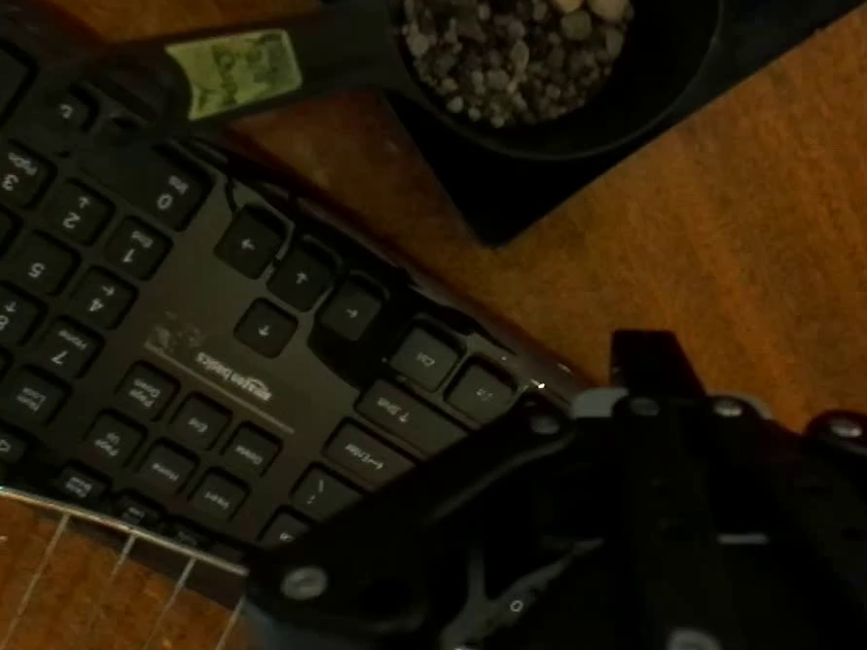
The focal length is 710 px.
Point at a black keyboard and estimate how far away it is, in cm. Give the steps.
Position in the image: (175, 359)
Edge pixels: (57, 496), (281, 175)
Size in the image = √((281 - 57)² + (496 - 175)²) = 391 px
Physical size ≈ 12.8 cm
Depth = focal length × physical size / size in the image = 710 × 12.8 / 391 = 23.2 cm
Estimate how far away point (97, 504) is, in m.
0.23
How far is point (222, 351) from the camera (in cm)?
23.3
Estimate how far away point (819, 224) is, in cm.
26.5
